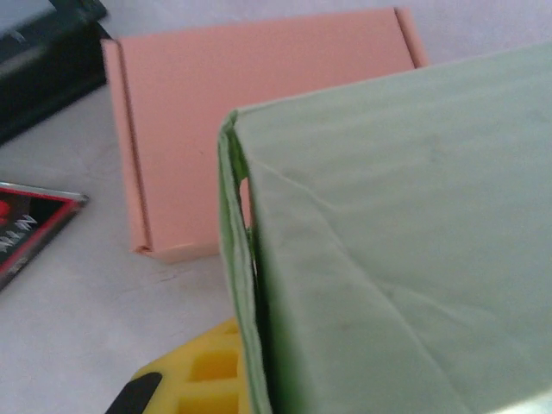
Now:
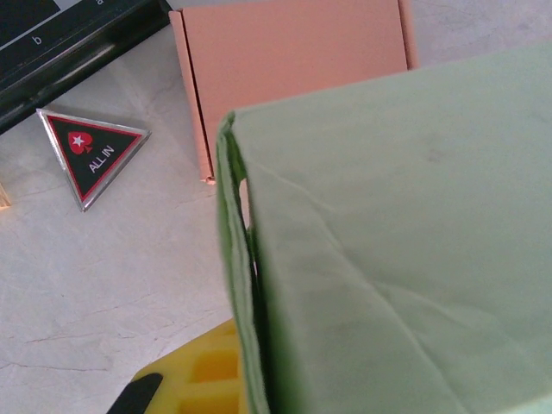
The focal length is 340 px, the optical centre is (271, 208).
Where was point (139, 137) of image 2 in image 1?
[71, 203]
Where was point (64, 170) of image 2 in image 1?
out of view
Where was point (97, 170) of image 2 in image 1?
[9, 248]
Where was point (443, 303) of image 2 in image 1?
moved
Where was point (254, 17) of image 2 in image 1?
[211, 45]
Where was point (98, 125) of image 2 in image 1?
[20, 190]
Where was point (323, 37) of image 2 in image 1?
[303, 63]
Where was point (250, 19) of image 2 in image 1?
[207, 47]
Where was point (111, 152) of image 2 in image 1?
[33, 224]
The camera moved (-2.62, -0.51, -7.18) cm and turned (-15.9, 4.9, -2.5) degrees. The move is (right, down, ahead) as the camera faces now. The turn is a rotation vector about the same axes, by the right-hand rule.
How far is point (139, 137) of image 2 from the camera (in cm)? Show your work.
Match in image 1: (71, 203)
Lens distortion: small
With the camera's turn undone = (71, 203) rotated by (15.9, -4.9, 2.5) degrees = (21, 92)
Shift in x = 21 - 139 = -118 px
Pixels from centre = 21 - 271 = -250 px
Depth = (focal length · move right - pixels from centre · move ahead) / shift = (340 · (-2.62) - (-250) · (-7.18)) / (-118) = (-890.8 - 1795) / (-118) = -2685.8 / (-118) = 22.8 cm
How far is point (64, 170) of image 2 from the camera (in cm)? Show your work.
Match in image 1: out of view, so can't triangulate
Depth by eye ≈ 21.8 cm
